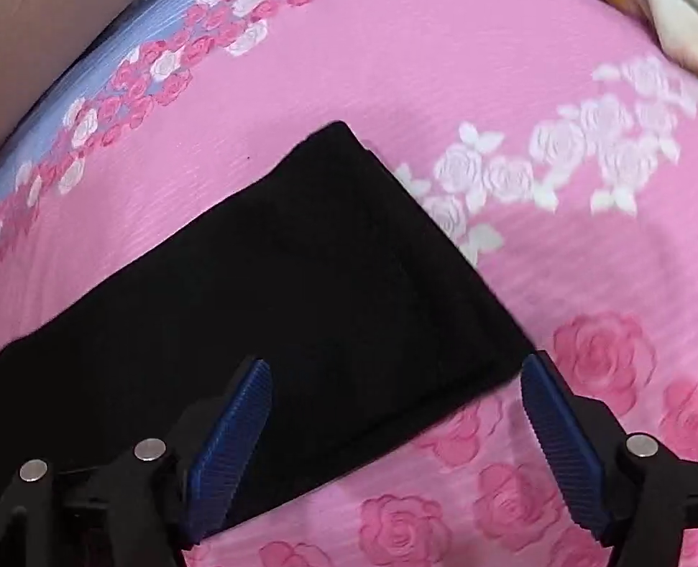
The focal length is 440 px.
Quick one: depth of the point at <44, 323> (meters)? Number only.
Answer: 0.252
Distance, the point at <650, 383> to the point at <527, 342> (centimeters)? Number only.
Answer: 4.9
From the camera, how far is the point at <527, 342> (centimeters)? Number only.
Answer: 14.8
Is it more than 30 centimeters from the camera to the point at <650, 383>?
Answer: no
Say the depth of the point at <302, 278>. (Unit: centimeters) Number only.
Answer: 18.8
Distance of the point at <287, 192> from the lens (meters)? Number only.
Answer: 0.205
